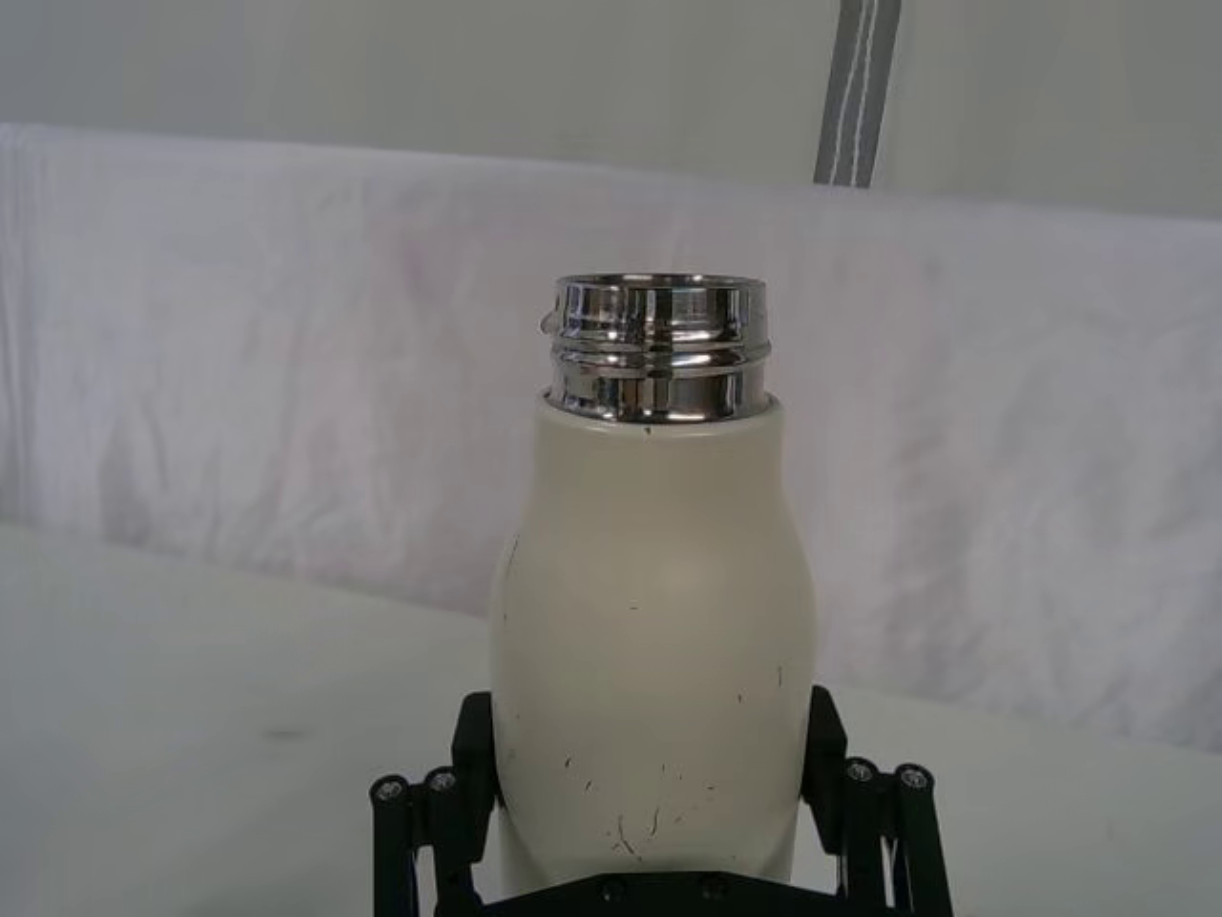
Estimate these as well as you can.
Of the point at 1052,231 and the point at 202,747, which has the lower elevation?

The point at 202,747

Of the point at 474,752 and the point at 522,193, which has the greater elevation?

The point at 522,193

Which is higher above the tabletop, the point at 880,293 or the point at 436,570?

The point at 880,293

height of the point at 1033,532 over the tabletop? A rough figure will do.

About 96 millimeters

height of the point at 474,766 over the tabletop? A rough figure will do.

About 140 millimeters

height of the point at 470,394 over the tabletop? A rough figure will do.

About 140 millimeters

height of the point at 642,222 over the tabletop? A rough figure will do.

About 270 millimeters

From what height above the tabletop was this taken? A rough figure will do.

About 231 millimeters

